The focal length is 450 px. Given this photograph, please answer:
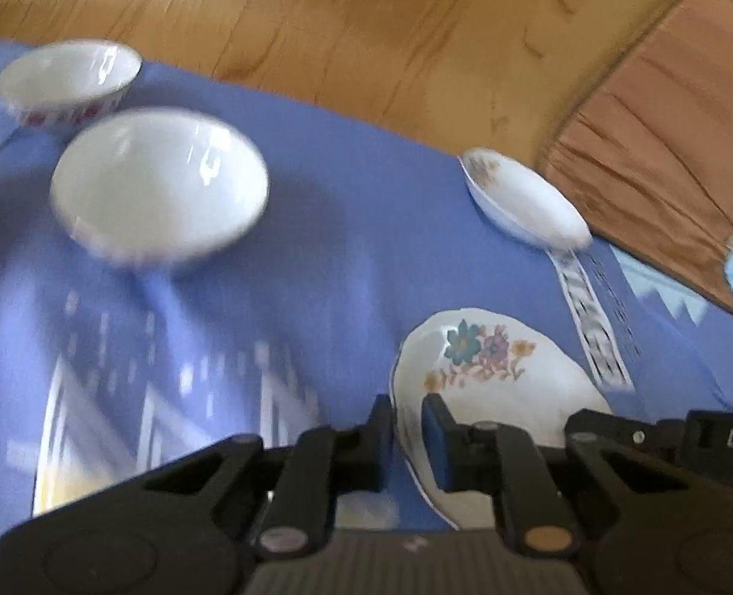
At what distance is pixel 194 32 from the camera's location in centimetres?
30.7

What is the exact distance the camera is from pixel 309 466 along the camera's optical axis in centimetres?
8.3

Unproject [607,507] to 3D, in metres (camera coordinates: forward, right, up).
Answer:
(0.064, 0.041, -0.037)

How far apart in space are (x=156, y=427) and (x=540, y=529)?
0.406 feet

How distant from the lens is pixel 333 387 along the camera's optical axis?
0.557ft

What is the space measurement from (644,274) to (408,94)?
274 mm

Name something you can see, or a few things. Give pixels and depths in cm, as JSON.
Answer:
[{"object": "floral plate", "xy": [495, 369], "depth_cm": 18.5}]

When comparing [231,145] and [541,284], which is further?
[541,284]

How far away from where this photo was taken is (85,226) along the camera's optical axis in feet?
0.430

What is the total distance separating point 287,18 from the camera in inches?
12.50

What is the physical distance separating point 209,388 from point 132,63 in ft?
0.595

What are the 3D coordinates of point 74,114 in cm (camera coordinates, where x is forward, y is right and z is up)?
(17.5, -14.8, 9.0)

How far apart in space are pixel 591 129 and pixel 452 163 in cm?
17.1

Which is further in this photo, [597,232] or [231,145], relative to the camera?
[597,232]

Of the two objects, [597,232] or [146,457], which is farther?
[597,232]

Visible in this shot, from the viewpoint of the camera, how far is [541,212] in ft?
1.139

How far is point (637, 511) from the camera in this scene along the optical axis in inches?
2.24

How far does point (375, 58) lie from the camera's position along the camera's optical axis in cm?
34.5
